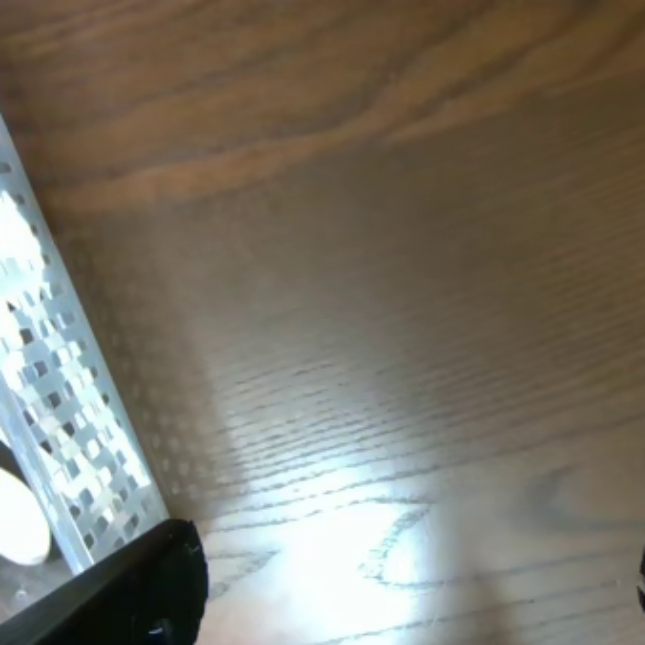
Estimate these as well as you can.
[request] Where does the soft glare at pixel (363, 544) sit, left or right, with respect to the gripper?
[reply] I'm going with left.
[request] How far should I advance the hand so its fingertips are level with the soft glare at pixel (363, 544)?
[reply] About 0.184 m, forward only.
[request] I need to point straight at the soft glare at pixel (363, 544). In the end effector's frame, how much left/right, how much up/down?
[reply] The gripper should go 0.027 m to the left and 0.166 m down.
